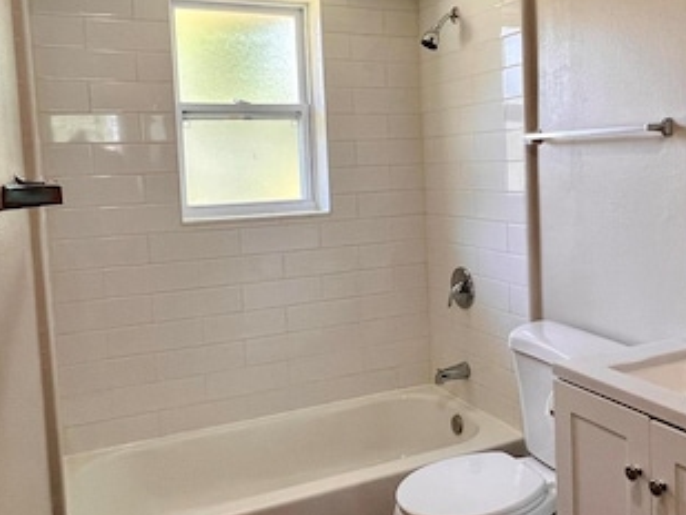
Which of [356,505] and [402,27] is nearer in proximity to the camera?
[356,505]

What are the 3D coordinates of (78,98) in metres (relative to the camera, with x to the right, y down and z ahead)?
(-0.94, -0.59, 2.64)

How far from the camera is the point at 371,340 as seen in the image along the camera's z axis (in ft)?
10.4

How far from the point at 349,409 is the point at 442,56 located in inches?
63.3

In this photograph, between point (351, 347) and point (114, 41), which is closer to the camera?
point (114, 41)

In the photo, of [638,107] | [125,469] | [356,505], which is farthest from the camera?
[125,469]

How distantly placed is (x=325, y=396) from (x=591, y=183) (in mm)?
1578

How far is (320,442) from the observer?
3.08 meters

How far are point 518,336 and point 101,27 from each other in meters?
1.88

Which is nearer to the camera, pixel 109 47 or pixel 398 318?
pixel 109 47

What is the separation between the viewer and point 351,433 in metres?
3.12

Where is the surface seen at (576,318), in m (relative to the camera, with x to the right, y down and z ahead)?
(0.81, 0.21, 2.28)

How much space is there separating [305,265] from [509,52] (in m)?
1.25

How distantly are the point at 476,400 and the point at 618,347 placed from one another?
98 cm

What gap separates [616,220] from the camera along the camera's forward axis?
81.0 inches

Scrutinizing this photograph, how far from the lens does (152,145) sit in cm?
277

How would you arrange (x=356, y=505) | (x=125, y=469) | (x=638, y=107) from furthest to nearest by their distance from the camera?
(x=125, y=469) > (x=356, y=505) > (x=638, y=107)

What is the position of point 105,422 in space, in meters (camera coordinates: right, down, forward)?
(-0.88, 0.62, 2.84)

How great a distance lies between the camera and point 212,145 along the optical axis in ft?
9.75

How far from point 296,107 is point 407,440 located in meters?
1.57

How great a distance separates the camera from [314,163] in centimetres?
308

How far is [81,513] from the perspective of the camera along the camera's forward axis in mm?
2580

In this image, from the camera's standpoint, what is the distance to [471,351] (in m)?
2.91
